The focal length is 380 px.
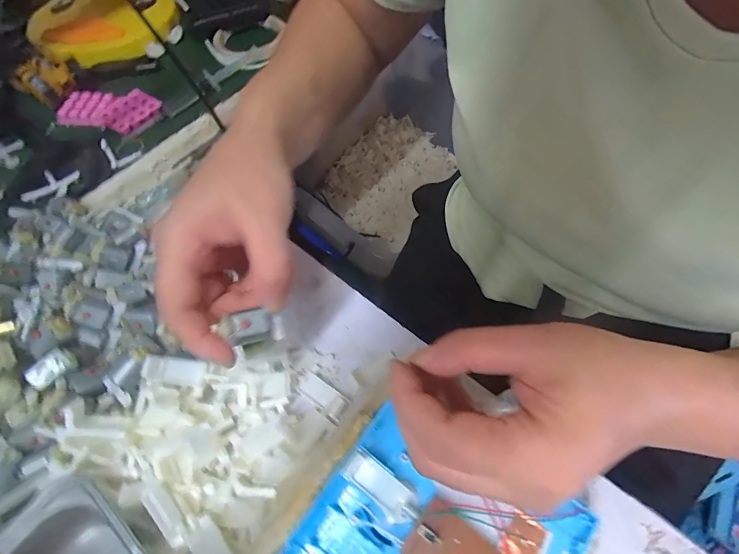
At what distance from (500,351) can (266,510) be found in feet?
0.61

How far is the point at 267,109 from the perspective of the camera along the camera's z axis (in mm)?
237

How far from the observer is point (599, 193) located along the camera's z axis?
0.21 m

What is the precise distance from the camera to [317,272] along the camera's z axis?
33.5 cm

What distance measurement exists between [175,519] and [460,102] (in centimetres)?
31.7

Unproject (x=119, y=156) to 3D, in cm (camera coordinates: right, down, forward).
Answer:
(-27.3, -13.1, 41.4)

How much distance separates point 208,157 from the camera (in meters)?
0.22

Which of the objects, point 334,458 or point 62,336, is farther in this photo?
point 62,336

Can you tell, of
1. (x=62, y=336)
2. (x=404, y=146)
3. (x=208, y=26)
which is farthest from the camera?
(x=404, y=146)

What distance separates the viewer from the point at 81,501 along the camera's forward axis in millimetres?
235

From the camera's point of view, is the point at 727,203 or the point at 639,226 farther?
the point at 639,226

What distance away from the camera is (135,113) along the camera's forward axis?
1.423 feet

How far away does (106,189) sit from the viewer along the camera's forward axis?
1.248ft

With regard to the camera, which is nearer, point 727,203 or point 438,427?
point 438,427

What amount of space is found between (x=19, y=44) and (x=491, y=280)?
0.69 metres

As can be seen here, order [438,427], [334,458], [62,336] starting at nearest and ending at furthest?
1. [438,427]
2. [334,458]
3. [62,336]

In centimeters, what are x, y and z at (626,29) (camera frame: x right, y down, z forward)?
(11.2, -10.8, 16.6)

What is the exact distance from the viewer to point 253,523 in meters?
0.25

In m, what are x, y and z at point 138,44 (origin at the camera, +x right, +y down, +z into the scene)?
(-0.309, -0.311, 0.508)

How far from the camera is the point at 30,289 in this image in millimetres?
312

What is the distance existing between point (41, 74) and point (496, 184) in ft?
1.77

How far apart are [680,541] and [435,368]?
216 mm

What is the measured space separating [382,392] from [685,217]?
198 mm
